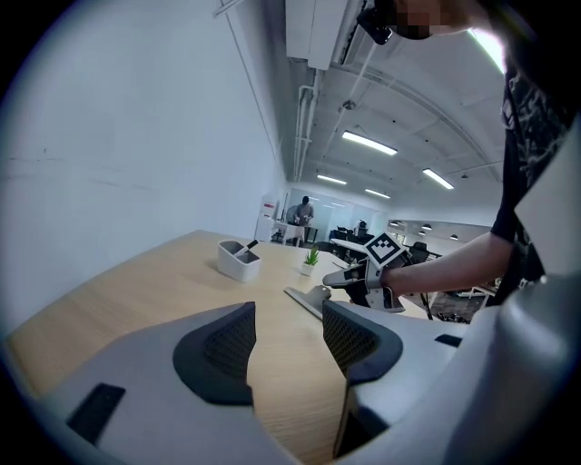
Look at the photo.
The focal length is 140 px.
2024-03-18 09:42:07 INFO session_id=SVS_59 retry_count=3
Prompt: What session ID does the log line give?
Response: SVS_59

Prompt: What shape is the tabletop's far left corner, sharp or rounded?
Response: The tabletop's far left corner looks rounded.

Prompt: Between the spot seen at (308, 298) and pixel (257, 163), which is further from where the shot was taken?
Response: Pixel (257, 163)

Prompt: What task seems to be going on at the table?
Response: Someone wearing a hand-mounted device with a square black-and-white marker seems to be handling a flat grey item on the table.

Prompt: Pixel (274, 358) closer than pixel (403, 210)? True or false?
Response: True

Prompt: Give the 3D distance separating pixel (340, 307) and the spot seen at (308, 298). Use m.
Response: 0.30 meters

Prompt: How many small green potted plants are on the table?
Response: Just one.

